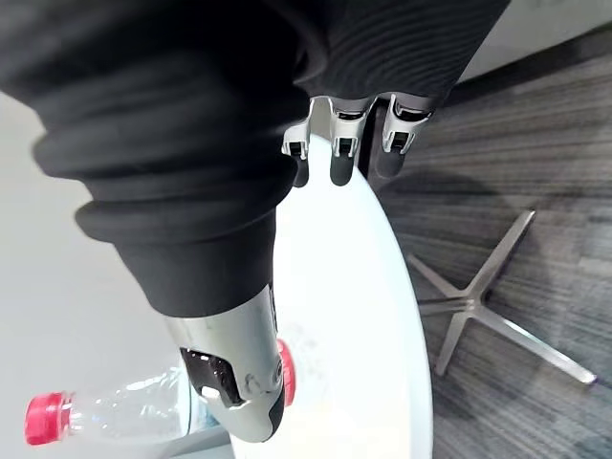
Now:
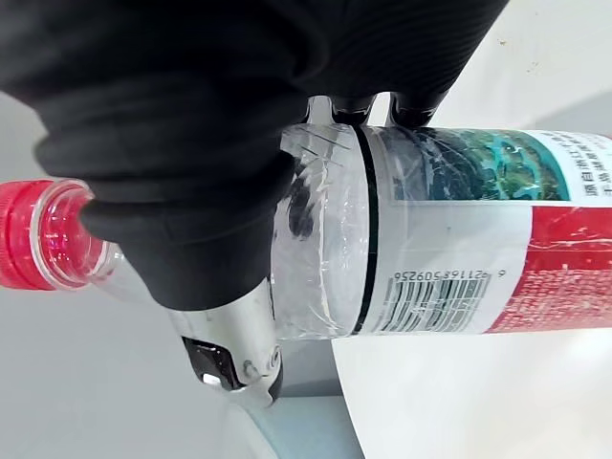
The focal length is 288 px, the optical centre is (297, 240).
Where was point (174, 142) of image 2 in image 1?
on the gripper
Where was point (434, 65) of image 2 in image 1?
on the gripper
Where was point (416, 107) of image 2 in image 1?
on the gripper
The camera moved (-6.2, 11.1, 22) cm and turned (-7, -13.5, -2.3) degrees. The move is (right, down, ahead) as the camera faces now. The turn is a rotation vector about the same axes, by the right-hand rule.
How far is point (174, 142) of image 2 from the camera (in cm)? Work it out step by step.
In image 1: it moves with the camera, so can't triangulate
Depth by eye ≈ 4.2 cm
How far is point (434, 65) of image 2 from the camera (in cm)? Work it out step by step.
In image 1: it moves with the camera, so can't triangulate
Depth by eye ≈ 6.2 cm
